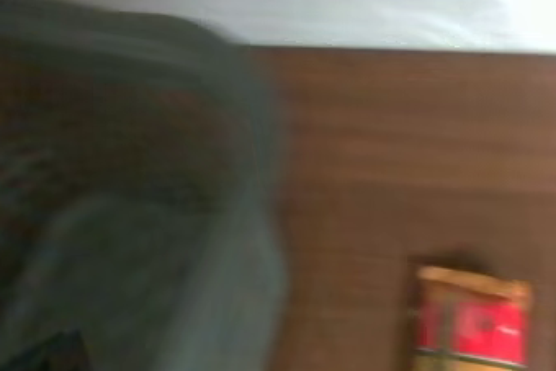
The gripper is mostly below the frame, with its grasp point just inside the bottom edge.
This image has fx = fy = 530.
the grey basket at (54, 128) distance (gripper tips) = 365 millimeters
